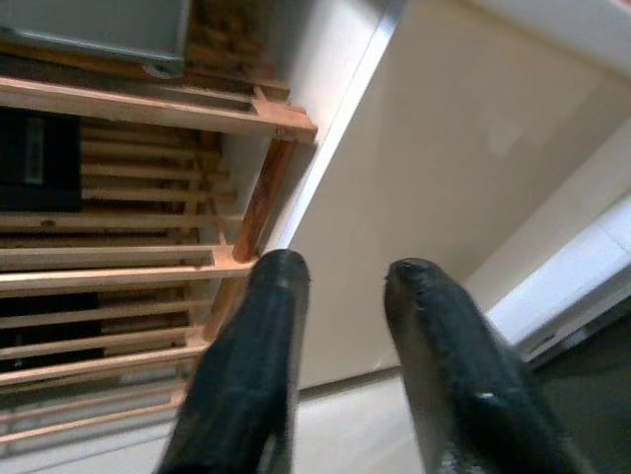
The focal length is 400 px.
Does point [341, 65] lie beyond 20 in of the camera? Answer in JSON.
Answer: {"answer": false}
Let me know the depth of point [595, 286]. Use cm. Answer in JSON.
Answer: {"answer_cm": 68.3}
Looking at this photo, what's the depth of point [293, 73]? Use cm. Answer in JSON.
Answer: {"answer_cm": 39.6}
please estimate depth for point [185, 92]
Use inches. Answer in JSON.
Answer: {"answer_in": 11.8}
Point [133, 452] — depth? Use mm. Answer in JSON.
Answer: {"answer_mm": 692}
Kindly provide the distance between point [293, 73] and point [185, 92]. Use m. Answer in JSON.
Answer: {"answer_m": 0.132}
